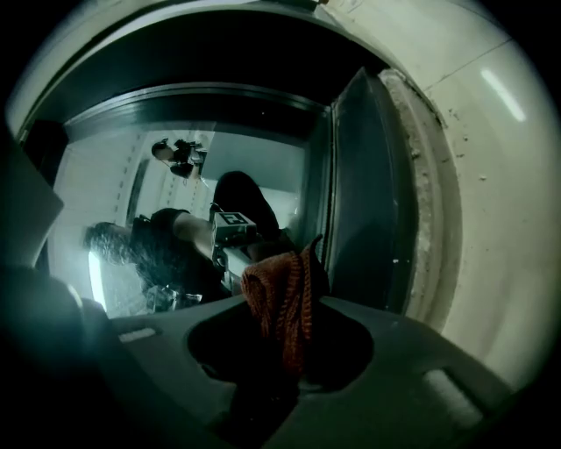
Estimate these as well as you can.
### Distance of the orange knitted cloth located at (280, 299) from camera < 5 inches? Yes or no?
yes

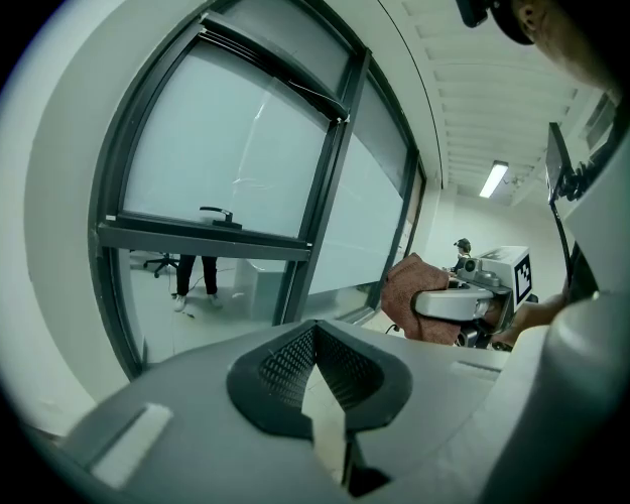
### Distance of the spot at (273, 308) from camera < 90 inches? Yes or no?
yes

